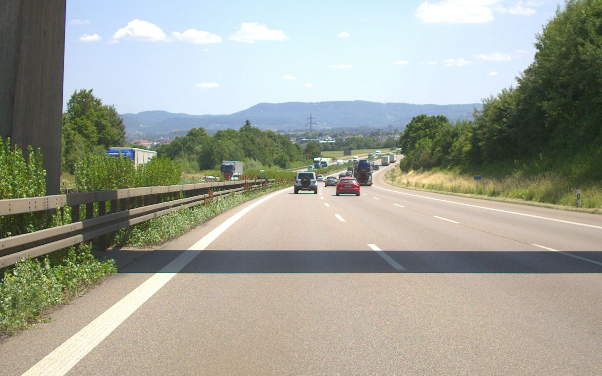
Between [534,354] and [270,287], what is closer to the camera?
[534,354]

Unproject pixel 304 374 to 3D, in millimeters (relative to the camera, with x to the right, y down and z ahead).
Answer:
(26, 1434, 8535)

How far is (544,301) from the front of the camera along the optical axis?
13671mm

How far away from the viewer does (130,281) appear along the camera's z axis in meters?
15.6

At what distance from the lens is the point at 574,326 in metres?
11.3

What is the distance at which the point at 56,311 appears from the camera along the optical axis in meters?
11.7

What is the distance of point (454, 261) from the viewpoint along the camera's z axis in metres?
19.7

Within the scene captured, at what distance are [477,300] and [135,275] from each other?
537 centimetres

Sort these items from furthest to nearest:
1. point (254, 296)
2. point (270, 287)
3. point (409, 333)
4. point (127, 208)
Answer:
point (127, 208) → point (270, 287) → point (254, 296) → point (409, 333)

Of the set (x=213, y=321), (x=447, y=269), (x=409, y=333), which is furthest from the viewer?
(x=447, y=269)

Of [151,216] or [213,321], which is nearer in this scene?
[213,321]

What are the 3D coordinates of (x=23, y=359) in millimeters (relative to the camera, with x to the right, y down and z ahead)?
(-2282, 1404, 9040)

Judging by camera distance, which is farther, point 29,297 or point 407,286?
point 407,286

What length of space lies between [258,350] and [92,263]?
24.1 ft

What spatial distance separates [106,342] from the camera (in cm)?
991

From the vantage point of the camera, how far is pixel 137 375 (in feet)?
27.5

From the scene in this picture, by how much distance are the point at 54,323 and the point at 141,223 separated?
1056 cm

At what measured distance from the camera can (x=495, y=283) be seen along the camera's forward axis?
15902 millimetres

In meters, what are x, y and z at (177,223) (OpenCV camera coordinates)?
(-2.84, 0.83, 25.43)

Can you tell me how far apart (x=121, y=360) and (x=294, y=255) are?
11.8 meters

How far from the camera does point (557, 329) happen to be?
11.1 meters

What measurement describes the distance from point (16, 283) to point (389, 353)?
14.8ft

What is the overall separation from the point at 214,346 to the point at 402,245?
1450cm
